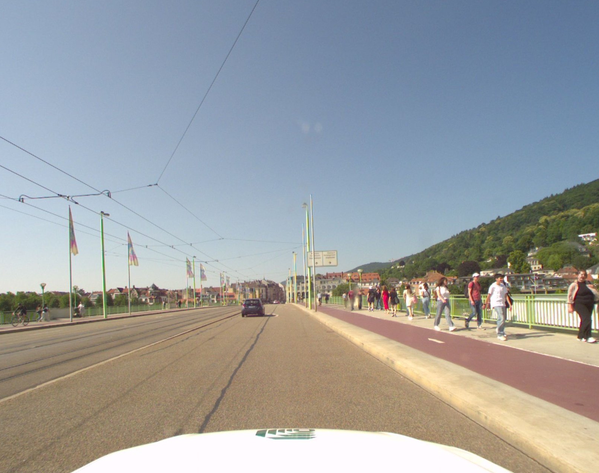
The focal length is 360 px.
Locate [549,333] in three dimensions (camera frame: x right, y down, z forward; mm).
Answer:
(6592, 2552, 9742)

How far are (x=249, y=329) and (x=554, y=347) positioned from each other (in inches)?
447

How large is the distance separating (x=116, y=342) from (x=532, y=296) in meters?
13.5

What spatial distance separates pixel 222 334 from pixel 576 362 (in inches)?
442

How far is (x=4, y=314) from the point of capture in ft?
90.7

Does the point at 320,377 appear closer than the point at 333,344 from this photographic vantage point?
Yes

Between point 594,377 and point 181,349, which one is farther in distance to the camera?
point 181,349

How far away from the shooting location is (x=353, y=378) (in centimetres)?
612

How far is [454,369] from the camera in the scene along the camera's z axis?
19.3 feet

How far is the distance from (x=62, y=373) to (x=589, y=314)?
11580mm

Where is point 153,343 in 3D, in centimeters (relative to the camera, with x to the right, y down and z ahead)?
(-487, 347, 1143)

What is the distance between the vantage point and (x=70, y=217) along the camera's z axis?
3056 cm

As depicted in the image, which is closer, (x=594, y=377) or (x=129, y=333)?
(x=594, y=377)

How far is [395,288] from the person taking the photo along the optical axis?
1946 centimetres

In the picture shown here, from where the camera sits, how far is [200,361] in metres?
8.00

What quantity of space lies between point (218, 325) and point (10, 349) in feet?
29.5

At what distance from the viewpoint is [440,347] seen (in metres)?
8.05

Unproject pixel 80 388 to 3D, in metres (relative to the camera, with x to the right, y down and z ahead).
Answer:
(-3.70, 2.51, 5.63)

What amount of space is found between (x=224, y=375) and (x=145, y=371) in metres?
1.72

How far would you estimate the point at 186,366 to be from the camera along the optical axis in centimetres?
750

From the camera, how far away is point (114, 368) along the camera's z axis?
7.26 meters

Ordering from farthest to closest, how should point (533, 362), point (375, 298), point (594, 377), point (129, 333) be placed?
point (375, 298), point (129, 333), point (533, 362), point (594, 377)

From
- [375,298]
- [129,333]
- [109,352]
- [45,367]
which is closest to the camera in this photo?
[45,367]
